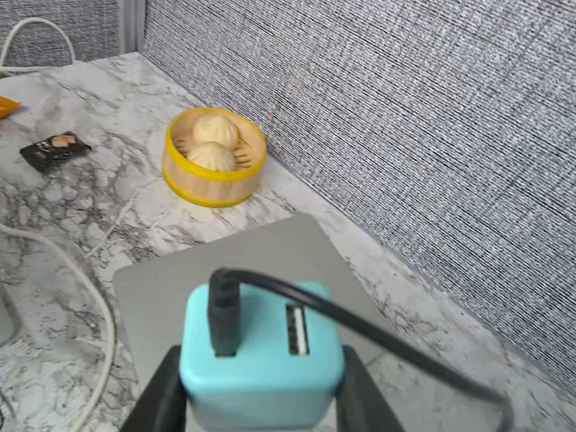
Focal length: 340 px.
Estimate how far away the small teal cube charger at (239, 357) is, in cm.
8.3
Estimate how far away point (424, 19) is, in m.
0.439
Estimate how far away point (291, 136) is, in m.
0.630
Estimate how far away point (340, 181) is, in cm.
59.6
